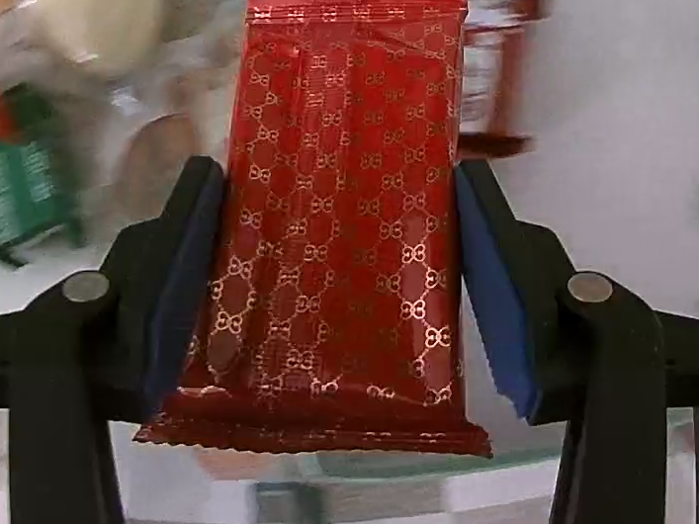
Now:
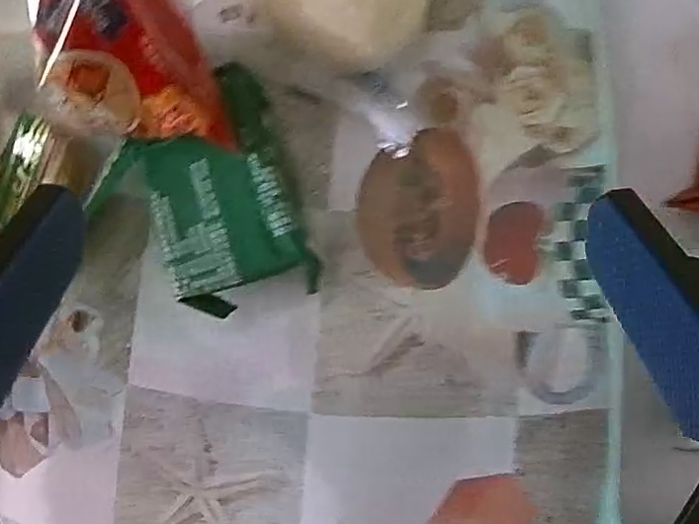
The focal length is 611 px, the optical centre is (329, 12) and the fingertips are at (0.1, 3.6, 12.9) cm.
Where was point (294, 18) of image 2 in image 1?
[52, 41]
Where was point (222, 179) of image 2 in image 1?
[10, 165]
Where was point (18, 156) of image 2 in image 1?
out of view
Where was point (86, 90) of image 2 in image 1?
out of view
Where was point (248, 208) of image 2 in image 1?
[23, 183]
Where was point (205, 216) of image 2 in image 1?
out of view
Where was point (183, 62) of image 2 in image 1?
out of view
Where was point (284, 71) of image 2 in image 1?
[54, 83]
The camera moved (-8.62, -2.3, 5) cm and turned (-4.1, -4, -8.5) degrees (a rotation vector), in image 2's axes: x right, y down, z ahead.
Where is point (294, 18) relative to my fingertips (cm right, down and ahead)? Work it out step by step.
Same point in image 1: (52, 41)
Lens distortion: too large to triangulate
Depth ≈ 18.7 cm
Right of the camera = (x - centre x) × depth / focal length = (294 - 329) × 18.7 / 611 = -1.1 cm
Down from the camera = (y - centre y) × depth / focal length = (18 - 12) × 18.7 / 611 = 0.2 cm
From the fingertips = (right, down, depth) - fingertips = (-1.1, 0.2, 18.7) - (0.1, 3.6, 12.9) = (-1.2, -3.4, 5.8) cm
Would closing now pinch that exact spot? no
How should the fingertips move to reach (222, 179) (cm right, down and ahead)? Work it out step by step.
Same point in image 1: (10, 165)
Lens distortion: too large to triangulate
Depth ≈ 17.5 cm
Right of the camera ≈ -3.2 cm
Down from the camera ≈ 5.0 cm
From the fingertips = (right, down, depth) - fingertips = (-3.2, 5.0, 17.5) - (0.1, 3.6, 12.9) = (-3.3, 1.4, 4.6) cm
Would closing now pinch that exact spot? no
